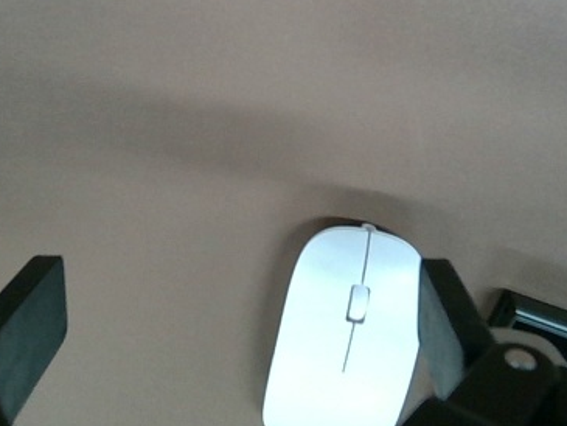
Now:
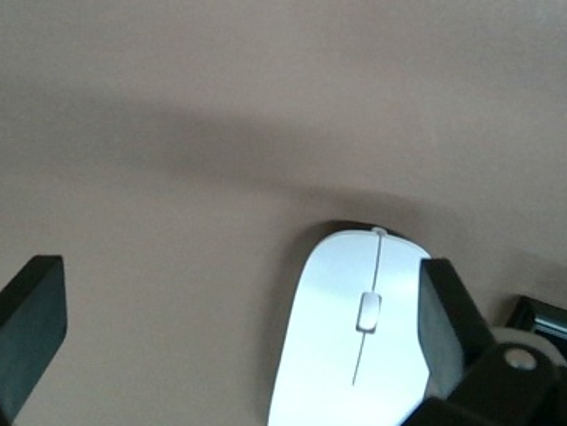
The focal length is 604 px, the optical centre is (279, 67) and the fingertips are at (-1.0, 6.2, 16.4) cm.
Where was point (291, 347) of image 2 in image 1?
[285, 337]
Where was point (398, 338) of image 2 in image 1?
[386, 328]
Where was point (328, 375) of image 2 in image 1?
[320, 364]
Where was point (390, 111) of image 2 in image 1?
[379, 113]
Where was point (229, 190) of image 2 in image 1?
[226, 187]
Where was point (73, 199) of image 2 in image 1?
[74, 193]
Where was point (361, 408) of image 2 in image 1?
[351, 396]
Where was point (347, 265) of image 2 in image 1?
[338, 258]
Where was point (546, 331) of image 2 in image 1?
[526, 323]
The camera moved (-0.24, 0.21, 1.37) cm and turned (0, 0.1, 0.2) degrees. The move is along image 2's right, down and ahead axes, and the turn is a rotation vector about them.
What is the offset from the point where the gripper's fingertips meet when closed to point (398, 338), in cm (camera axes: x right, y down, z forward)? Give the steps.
Same point in image 1: (386, 328)
Lens distortion: small, but the shift is too small to rely on once the turn is undone
Depth by eye ≈ 22.3 cm
Right of the camera = (x - centre x) × depth / focal length = (398 - 279) × 22.3 / 604 = 4.4 cm
Down from the camera = (y - centre y) × depth / focal length = (338 - 67) × 22.3 / 604 = 10.0 cm
From the fingertips = (right, down, depth) - fingertips = (4.4, 10.0, 22.3) - (-1.0, 6.2, 16.4) = (5.4, 3.8, 5.9) cm
Is that point where the fingertips would close? no
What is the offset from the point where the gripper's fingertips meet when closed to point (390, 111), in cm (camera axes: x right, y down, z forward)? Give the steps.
Same point in image 1: (379, 113)
Lens distortion: small
With the camera's turn undone = (379, 113) rotated by (0, -0.1, -0.2) degrees = (378, 113)
Shift in x = 378 - 390 = -12 px
Pixels from centre = 378 - 279 = 99 px
Depth = (focal length × move right - pixels from centre × move ahead) / shift = (604 × (-0.24) - 99 × 1.37) / (-12) = (-144.96 - 135.63) / (-12) = -280.59 / (-12) = 23.4 cm
Right of the camera = (x - centre x) × depth / focal length = (390 - 279) × 23.4 / 604 = 4.3 cm
Down from the camera = (y - centre y) × depth / focal length = (111 - 67) × 23.4 / 604 = 1.7 cm
From the fingertips = (right, down, depth) - fingertips = (4.3, 1.7, 23.4) - (-1.0, 6.2, 16.4) = (5.3, -4.5, 7.0) cm
Is that point where the fingertips would close? no
